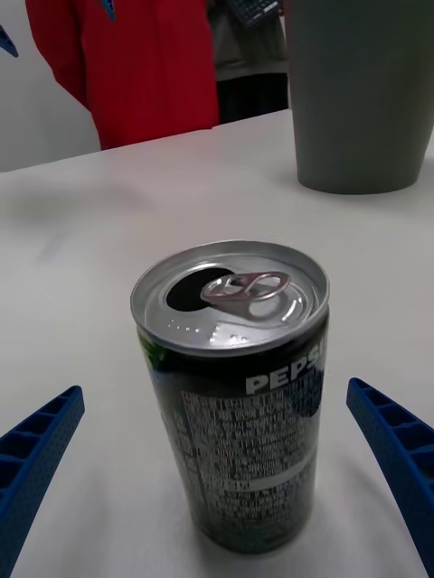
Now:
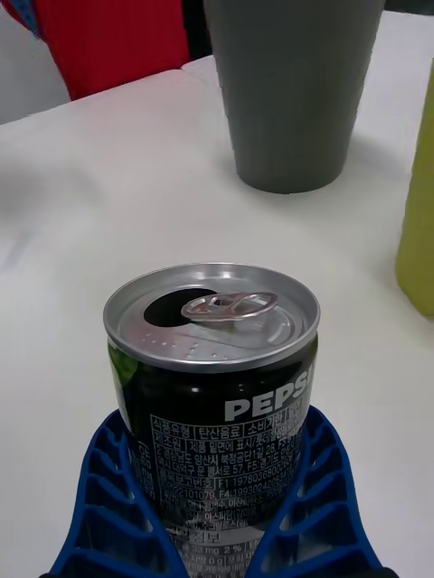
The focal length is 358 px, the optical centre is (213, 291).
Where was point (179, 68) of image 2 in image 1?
[211, 128]
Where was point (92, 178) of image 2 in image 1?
[136, 193]
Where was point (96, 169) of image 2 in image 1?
[139, 187]
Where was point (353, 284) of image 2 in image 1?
out of view
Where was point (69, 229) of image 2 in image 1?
[115, 229]
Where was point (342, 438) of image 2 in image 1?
out of view
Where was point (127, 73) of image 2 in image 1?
[161, 130]
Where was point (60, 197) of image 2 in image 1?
[101, 207]
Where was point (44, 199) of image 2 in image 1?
[83, 209]
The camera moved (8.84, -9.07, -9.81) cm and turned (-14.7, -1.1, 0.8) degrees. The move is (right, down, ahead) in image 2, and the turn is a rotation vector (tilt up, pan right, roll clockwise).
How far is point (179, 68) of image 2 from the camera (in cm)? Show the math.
In image 1: (211, 128)
Lens distortion: too large to triangulate
Depth ≈ 92.1 cm
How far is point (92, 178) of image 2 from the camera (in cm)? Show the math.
In image 1: (136, 193)
Lens distortion: small
Without the rotation = (136, 193) rotated by (14.7, 1.1, -0.8) degrees = (133, 86)
Parallax in y = 86 − 178 = -92 px
Pixels from centre = 86 − 291 = -205 px
Depth = (focal length × move down − pixels from centre × move ahead) / parallax = (358 × (-9.07) − (-205) × (-9.81)) / (-92) = (-3247.06 − 2011.05) / (-92) = -5258.11 / (-92) = 57.2 cm
